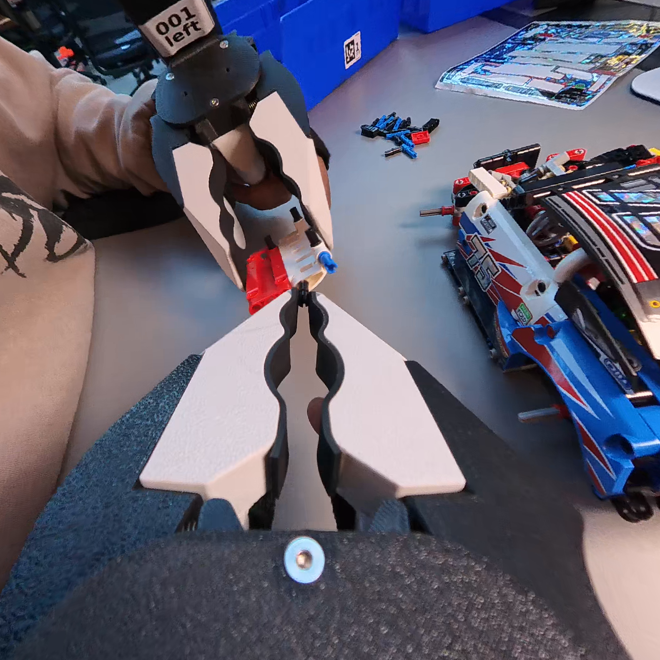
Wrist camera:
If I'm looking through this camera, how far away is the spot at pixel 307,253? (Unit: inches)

Close to 7.4 in.

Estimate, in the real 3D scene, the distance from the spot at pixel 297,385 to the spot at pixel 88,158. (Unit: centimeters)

33.0 cm

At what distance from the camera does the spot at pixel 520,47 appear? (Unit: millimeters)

420 mm, roughly.

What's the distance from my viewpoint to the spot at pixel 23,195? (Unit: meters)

0.258 m.

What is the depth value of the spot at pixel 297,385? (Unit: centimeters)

Approximately 20.6 cm.

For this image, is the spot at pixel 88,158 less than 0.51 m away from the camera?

yes

